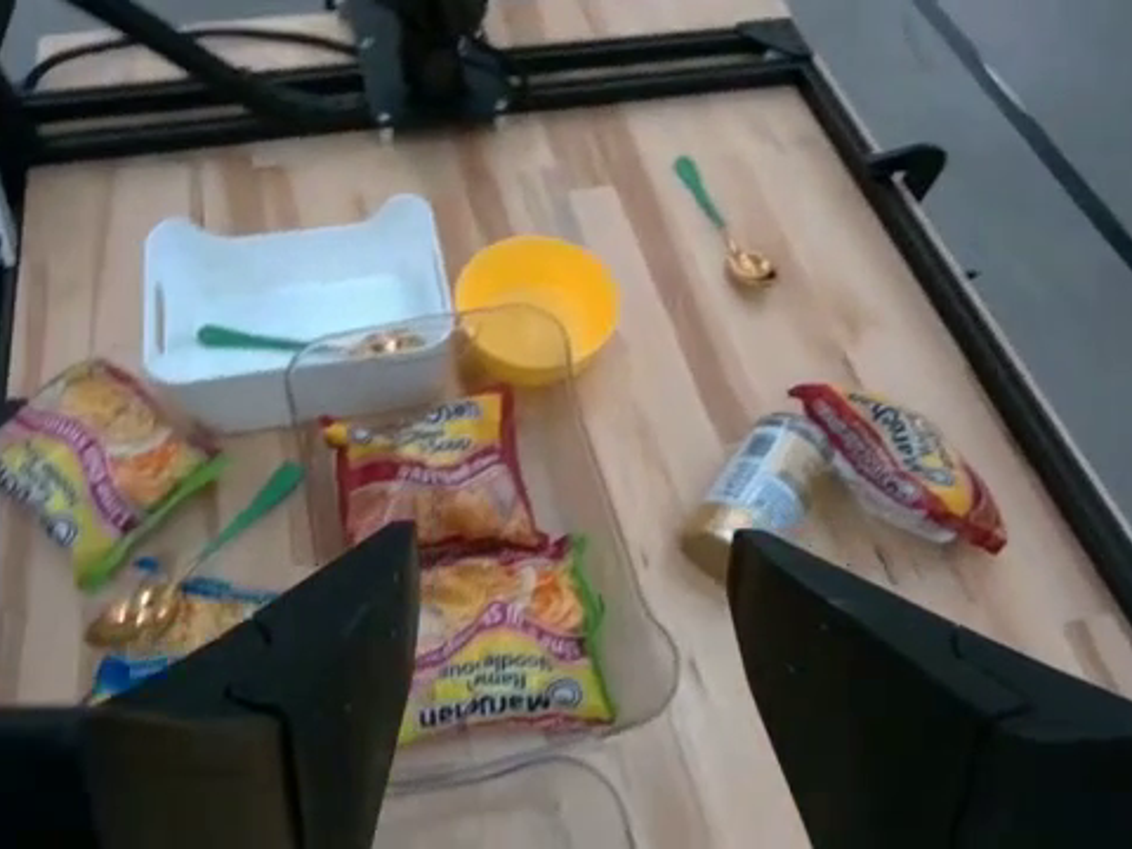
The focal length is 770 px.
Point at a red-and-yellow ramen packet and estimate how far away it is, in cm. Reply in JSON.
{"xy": [425, 470], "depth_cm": 45.9}
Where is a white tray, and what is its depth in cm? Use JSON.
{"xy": [305, 284], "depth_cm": 59.8}
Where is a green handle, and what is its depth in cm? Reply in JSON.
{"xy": [687, 173], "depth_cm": 69.7}
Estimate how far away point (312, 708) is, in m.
0.063
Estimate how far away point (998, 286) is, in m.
1.822
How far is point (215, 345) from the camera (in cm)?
56.6
